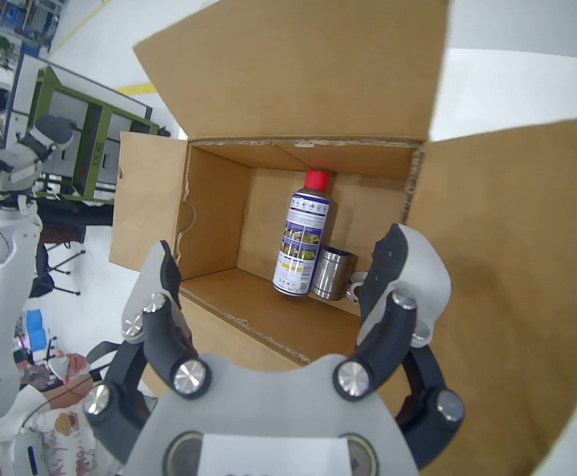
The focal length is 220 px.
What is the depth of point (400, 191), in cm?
30.4
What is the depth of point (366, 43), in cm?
12.9
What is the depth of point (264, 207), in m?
0.430
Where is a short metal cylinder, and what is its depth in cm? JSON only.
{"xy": [335, 265], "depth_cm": 30.9}
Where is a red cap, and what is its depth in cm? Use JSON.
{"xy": [317, 180], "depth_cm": 32.4}
